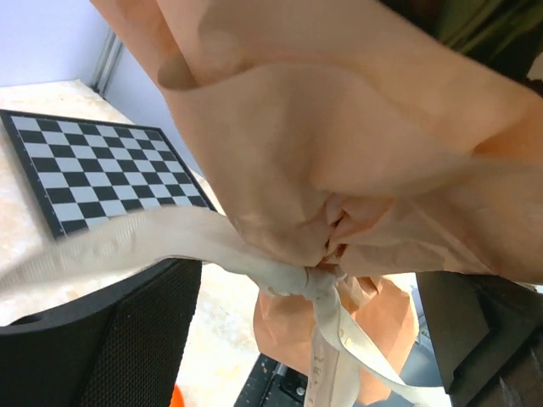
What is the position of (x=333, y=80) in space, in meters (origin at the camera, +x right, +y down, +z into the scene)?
(0.013, -0.026, 0.075)

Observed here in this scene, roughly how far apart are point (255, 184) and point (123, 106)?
994 mm

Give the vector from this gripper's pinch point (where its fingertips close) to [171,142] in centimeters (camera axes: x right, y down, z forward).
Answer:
(-26.3, -17.1, 80.1)

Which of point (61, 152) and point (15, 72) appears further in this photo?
point (15, 72)

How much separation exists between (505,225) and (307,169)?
0.166ft

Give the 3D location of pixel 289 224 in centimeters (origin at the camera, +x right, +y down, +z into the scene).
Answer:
(0.6, 0.6, 10.6)

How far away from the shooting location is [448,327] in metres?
0.109

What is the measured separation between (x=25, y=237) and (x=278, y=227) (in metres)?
0.587

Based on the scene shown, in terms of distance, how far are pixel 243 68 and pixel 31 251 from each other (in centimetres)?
59.5

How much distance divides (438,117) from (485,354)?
0.060 metres

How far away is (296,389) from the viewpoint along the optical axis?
23.80 inches

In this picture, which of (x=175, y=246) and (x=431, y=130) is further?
(x=175, y=246)

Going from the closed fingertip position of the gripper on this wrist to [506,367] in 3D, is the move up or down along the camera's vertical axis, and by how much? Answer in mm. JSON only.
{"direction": "down", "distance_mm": 17}

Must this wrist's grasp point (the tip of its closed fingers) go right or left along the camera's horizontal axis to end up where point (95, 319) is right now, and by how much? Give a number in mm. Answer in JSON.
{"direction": "left", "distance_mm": 53}

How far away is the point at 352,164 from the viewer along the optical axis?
8.5 centimetres

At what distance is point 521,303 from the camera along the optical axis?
7.8 cm

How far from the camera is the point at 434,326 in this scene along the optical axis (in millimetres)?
120

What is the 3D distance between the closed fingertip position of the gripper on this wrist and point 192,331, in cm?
50.7

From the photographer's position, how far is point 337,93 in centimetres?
7.7

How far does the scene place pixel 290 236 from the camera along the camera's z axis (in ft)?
0.359

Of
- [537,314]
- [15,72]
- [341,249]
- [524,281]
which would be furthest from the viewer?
[15,72]

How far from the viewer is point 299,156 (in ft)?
0.297

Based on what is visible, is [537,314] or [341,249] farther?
[341,249]

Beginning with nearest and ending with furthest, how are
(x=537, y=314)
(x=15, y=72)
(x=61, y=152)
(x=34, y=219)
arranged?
(x=537, y=314) → (x=34, y=219) → (x=61, y=152) → (x=15, y=72)

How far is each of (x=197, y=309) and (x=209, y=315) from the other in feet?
0.081

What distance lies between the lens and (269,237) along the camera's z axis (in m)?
0.111

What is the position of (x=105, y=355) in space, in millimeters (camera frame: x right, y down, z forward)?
(-35, 33, 83)
